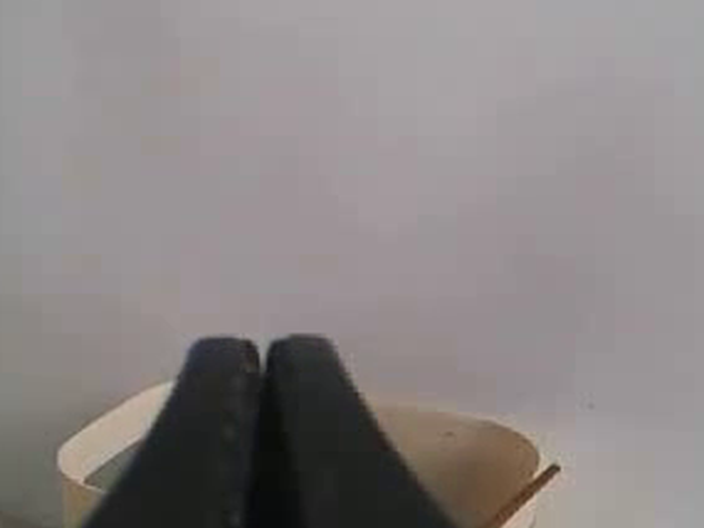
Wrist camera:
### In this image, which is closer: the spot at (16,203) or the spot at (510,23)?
The spot at (510,23).

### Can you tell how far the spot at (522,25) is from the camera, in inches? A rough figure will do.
Around 26 in.

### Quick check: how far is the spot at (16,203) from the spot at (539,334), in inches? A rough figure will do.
Around 15 in.

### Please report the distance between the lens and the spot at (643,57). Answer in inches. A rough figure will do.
Around 25 in.

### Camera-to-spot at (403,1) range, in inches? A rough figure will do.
Around 27 in.

